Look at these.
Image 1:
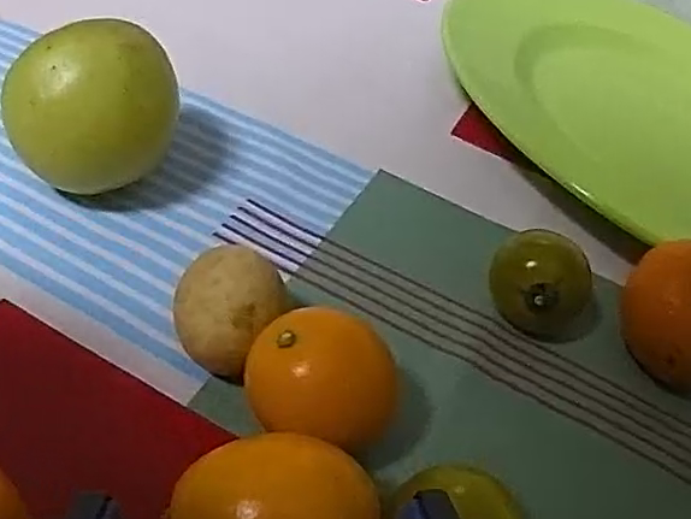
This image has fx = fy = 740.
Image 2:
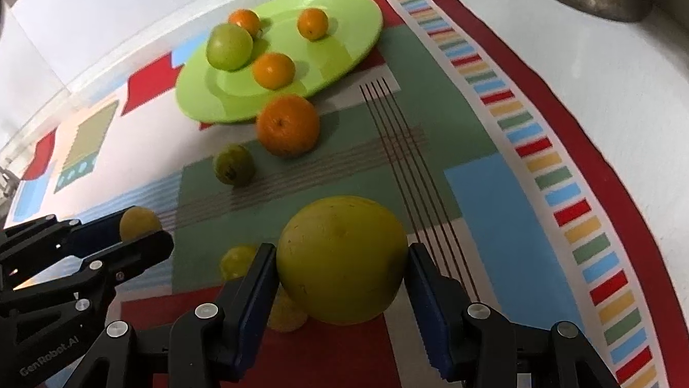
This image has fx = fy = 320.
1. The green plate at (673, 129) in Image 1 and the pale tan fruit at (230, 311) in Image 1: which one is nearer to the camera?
the pale tan fruit
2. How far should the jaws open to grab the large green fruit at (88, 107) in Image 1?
~4.9 centimetres
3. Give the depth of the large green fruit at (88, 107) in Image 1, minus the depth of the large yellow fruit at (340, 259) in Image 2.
8.1 centimetres
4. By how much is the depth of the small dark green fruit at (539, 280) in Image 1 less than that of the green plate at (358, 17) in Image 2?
10.6 centimetres
